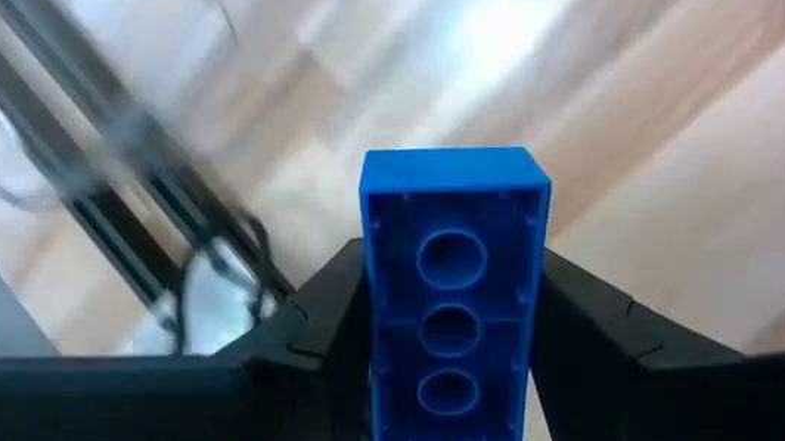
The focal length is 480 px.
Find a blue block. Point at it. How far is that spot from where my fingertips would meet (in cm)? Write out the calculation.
Where the fingertips would meet: pixel (441, 269), depth ≈ 11.0 cm
Blue block: pixel (455, 232), depth ≈ 7.8 cm
Forward = object depth − fingertip depth = 7.8 − 11.0 = -3.2 cm
Right of the fingertips ≈ -0.1 cm
Down from the fingertips ≈ -1.1 cm
Total distance = √(forward² + right² + down²) = √((-3.2)² + (-0.1)² + (-1.1)²) = 3.4 cm
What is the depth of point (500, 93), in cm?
23.3
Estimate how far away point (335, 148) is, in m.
0.264
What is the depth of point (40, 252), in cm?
34.1
